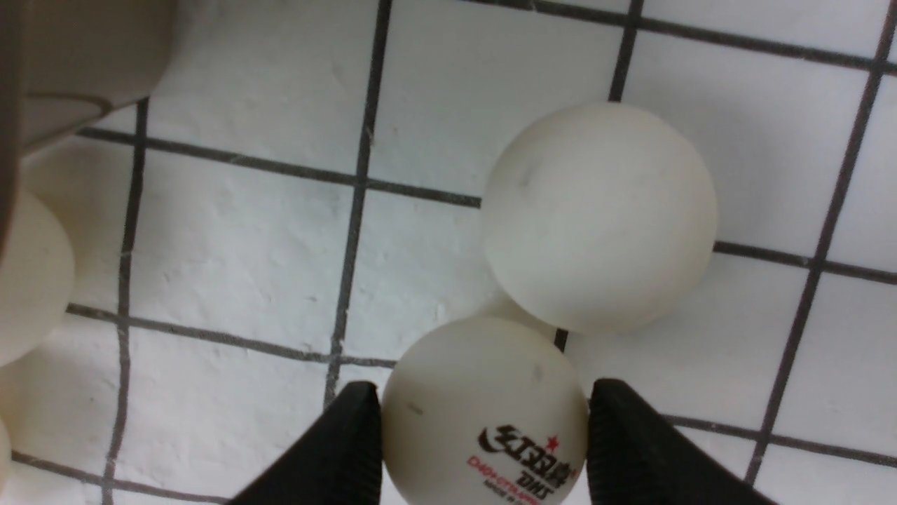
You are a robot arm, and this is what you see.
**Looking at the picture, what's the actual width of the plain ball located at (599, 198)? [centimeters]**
4 cm

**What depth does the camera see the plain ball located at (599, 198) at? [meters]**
0.10 m

